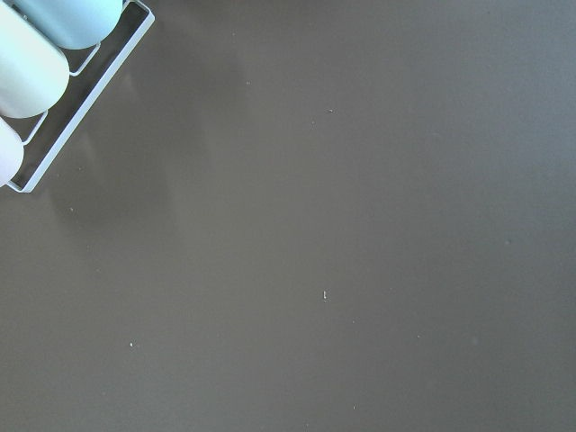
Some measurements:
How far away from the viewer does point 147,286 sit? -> About 43.3 cm from the camera.
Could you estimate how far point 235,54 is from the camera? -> About 43.2 cm.
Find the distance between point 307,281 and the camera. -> About 43.7 cm.
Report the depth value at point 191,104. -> Roughly 43.2 cm.
